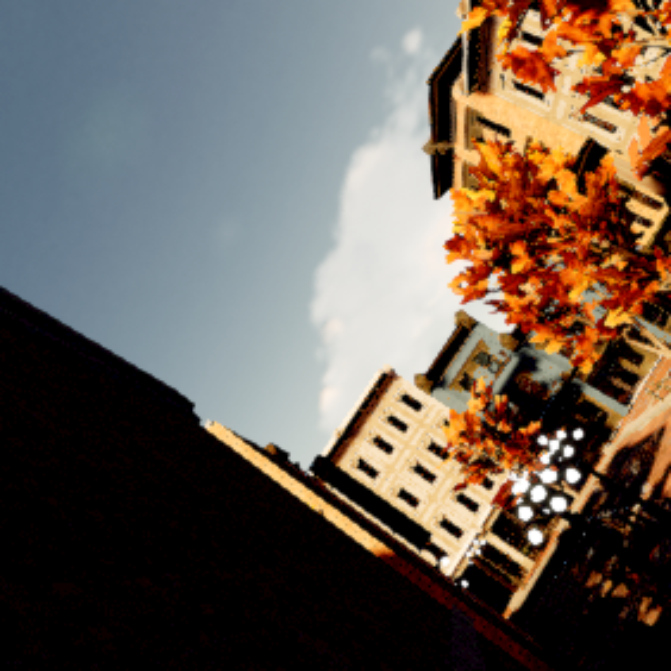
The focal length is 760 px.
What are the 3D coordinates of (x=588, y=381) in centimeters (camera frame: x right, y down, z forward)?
(1560, 269, 4793)

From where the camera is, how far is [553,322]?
109ft

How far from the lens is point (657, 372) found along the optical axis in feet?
142

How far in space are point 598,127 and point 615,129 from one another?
69cm

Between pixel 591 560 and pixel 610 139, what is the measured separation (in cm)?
1598

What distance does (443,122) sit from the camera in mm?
35824

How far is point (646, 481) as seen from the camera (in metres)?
27.6

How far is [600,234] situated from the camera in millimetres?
24100

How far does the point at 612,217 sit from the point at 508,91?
9383 millimetres

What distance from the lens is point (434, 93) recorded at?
33.3m

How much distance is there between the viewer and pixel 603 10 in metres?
14.5

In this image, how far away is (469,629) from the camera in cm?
1136

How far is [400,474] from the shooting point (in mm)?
47479

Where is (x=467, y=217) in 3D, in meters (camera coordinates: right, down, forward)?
(4.25, -3.83, 24.38)

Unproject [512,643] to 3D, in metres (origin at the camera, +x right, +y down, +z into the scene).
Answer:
(4.57, 7.86, 20.43)
